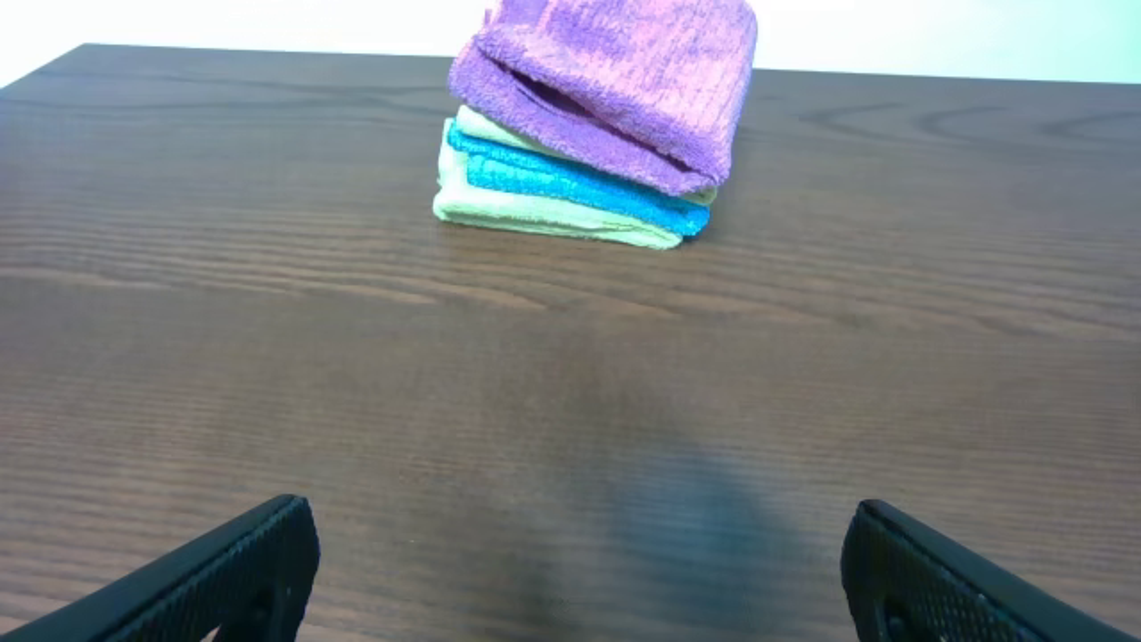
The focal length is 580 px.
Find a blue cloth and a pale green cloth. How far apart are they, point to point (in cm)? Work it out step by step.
Blue cloth: at (512, 170), depth: about 33.5 cm
Pale green cloth: at (473, 205), depth: about 34.7 cm
Gap in the image plane: about 3.1 cm
Depth gap = 34.7 - 33.5 = 1.2 cm
Straight-line distance = sqrt(gap in the image plane^2 + depth gap^2) = sqrt(3.1^2 + 1.2^2) = 3.3 cm
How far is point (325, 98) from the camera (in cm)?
50.4
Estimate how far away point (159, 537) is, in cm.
22.9
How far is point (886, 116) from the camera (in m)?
0.49
